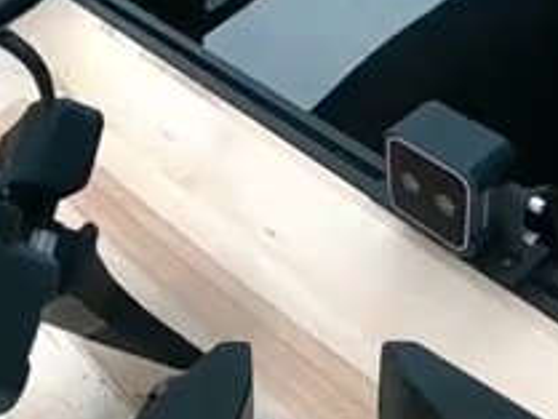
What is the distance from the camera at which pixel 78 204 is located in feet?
1.395

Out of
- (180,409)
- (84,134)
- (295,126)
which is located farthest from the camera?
(295,126)

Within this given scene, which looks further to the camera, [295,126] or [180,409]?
[295,126]

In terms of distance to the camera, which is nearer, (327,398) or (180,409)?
(180,409)

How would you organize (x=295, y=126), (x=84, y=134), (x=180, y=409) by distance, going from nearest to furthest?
1. (x=180, y=409)
2. (x=84, y=134)
3. (x=295, y=126)

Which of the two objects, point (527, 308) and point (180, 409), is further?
point (527, 308)

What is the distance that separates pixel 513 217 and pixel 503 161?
2.3 cm

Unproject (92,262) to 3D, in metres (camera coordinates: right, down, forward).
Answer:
(-0.072, 0.021, 0.329)

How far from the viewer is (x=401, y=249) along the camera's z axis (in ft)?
1.211

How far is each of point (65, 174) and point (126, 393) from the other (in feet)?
0.309

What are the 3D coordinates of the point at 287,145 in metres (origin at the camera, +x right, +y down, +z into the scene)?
(0.003, -0.031, 0.422)

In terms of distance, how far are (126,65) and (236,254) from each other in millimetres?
159

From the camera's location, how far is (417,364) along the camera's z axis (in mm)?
98

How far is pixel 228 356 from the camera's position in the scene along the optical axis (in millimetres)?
98

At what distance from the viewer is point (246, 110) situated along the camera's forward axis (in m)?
0.444

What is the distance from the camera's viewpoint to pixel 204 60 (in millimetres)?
475

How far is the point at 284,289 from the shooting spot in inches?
14.52

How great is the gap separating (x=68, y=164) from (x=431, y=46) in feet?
1.325

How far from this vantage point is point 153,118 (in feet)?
1.492

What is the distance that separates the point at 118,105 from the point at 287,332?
7.05 inches

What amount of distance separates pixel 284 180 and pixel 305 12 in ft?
4.473

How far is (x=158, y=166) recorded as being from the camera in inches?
16.97

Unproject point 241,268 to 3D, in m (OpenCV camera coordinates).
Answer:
(-0.017, 0.026, 0.380)
